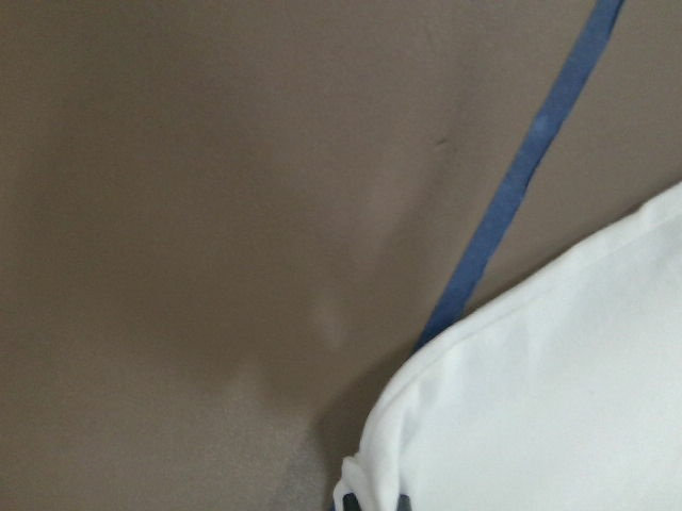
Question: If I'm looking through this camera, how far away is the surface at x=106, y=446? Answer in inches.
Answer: 5.8 inches

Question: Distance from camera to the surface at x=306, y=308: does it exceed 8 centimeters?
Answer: yes

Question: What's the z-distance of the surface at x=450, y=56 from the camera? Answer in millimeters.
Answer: 140 millimeters

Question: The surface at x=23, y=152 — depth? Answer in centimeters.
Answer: 12.3 centimeters

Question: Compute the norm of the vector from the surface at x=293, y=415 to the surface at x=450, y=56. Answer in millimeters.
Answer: 118 millimeters

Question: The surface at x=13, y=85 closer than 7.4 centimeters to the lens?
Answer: no

